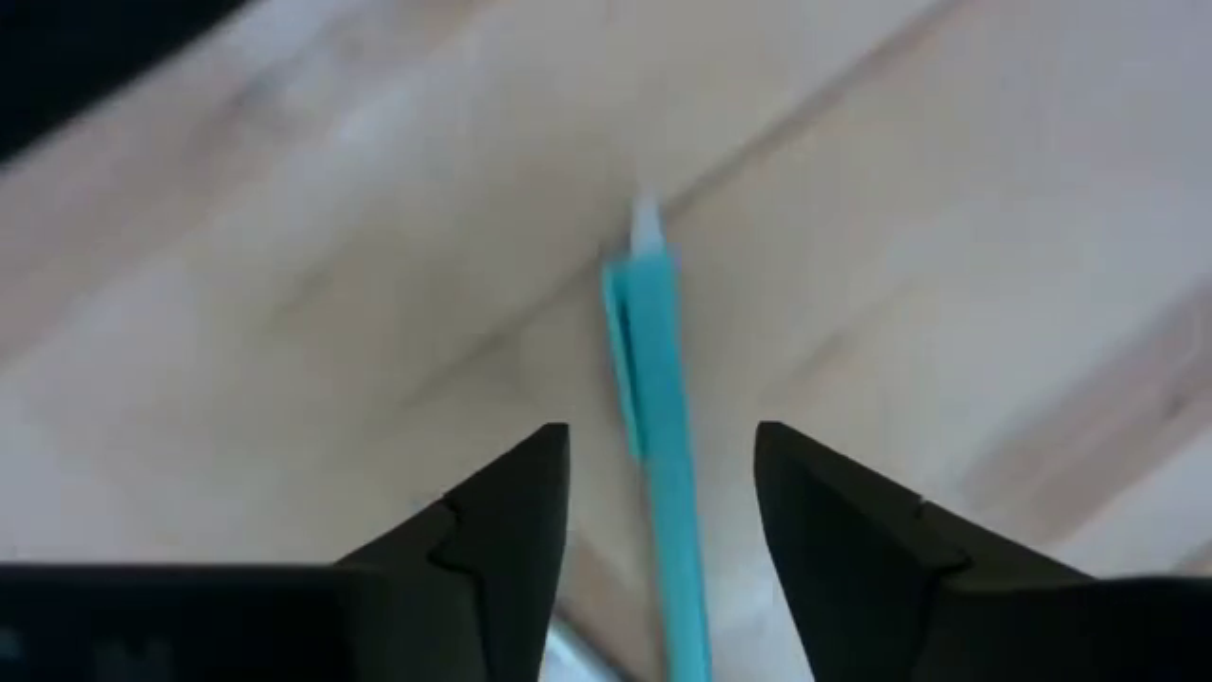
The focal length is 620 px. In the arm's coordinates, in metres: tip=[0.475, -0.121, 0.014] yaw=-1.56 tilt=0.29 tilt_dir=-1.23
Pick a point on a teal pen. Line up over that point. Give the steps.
Teal pen: pixel (656, 427)
Going straight down, the gripper lands at: (651, 436)
Offset right in the image ≈ 0.001 m
Offset up in the image ≈ 0.002 m
Image right, in the arm's axes = (cos(yaw), sin(yaw)) = (cos(-1.56), sin(-1.56)) = (0.011, -1.000)
Image up, in the arm's axes = (-sin(yaw), cos(yaw)) = (1.000, 0.011)
Move = offset right × image right + offset up × image up = 0.001 × (0.011, -1.000) + 0.002 × (1.000, 0.011) = (0.002, -0.001) m
Goal = tip + move = (0.475, -0.121) + (0.002, -0.001) = (0.477, -0.122) m
Length of the move = √(0.002² + (-0.001)²) = 0.002 m
Lined up before the move (within 0.02 m)? 0.002 < 0.02, so yes
